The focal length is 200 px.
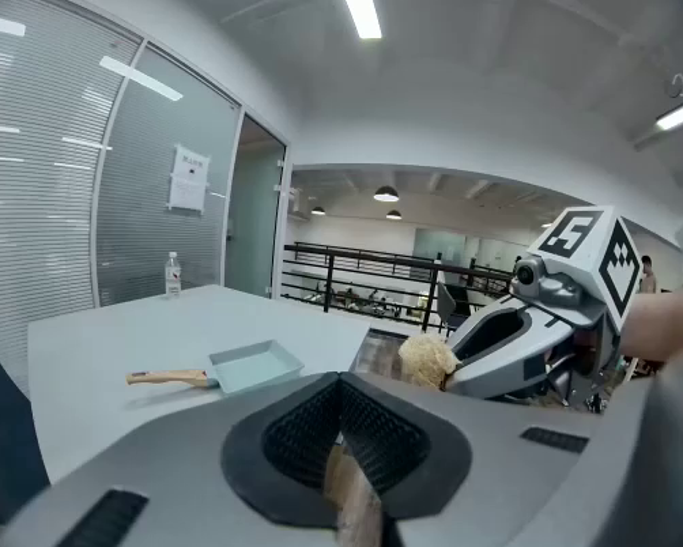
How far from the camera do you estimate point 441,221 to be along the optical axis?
355.7cm

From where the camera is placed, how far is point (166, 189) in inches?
42.02

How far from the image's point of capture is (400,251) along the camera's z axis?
149.53 inches

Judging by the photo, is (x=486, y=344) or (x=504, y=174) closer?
(x=486, y=344)

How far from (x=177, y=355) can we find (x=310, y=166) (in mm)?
2406

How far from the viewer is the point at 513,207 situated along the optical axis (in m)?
3.09

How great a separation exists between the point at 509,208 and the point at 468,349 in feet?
14.47

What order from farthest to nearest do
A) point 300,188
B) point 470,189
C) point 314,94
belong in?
1. point 300,188
2. point 470,189
3. point 314,94

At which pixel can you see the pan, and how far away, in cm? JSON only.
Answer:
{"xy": [255, 365], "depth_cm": 44.2}

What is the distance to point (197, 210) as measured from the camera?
4.407 feet

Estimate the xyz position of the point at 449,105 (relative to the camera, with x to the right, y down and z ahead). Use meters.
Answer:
(1.149, -1.770, 1.657)

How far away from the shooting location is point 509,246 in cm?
317.8

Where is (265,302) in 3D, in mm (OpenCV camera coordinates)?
(-337, 132, 876)

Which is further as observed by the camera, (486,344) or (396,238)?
(396,238)

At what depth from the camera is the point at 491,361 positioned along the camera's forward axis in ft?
0.39

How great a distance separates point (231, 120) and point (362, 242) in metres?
2.99

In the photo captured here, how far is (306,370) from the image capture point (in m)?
0.45

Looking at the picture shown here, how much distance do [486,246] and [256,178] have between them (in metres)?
3.88
